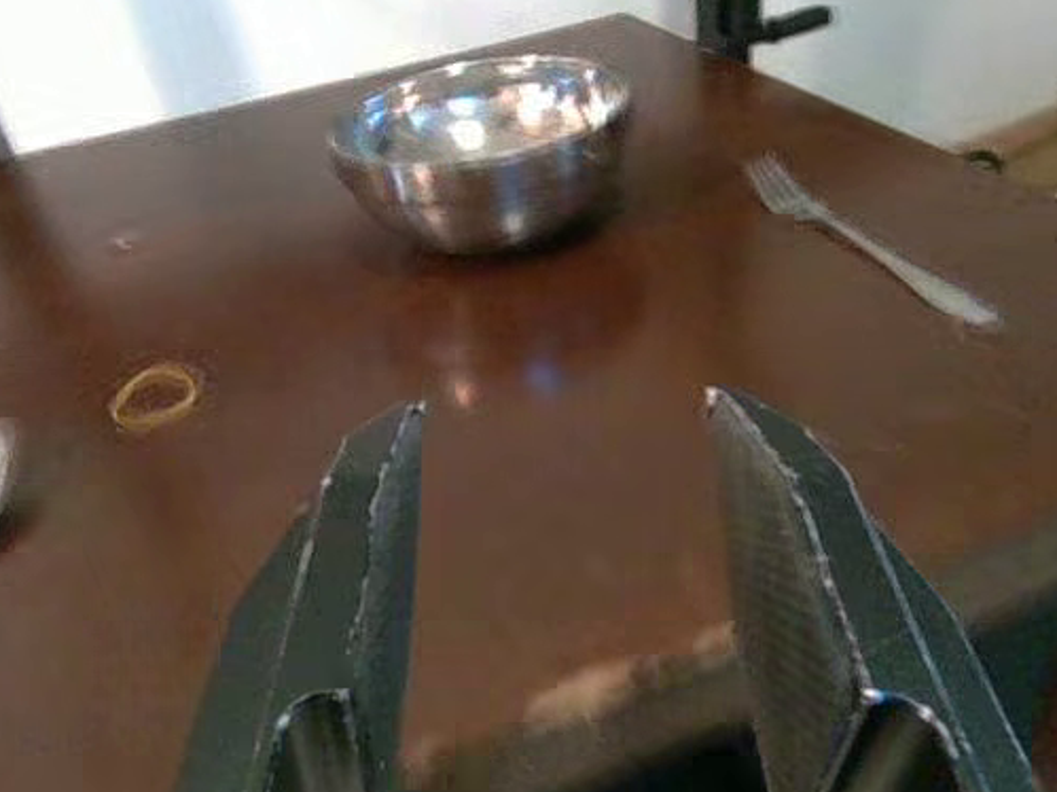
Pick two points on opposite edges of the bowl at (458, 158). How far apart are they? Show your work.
True size ≈ 13.4 cm
Opposite edges: (337, 173), (621, 139)
Apparent size = √((621 - 337)² + (173 - 139)²) = 286 px
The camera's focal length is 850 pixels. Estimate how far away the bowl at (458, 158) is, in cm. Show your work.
Depth = focal length · true size / apparent size = 850 · 13.4 / 286 = 39.8 cm
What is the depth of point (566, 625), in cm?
24.6
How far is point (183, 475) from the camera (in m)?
0.322
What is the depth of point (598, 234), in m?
0.438
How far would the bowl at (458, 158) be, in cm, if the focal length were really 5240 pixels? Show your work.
Depth = focal length · true size / apparent size = 5240 · 13.4 / 286 = 245.5 cm
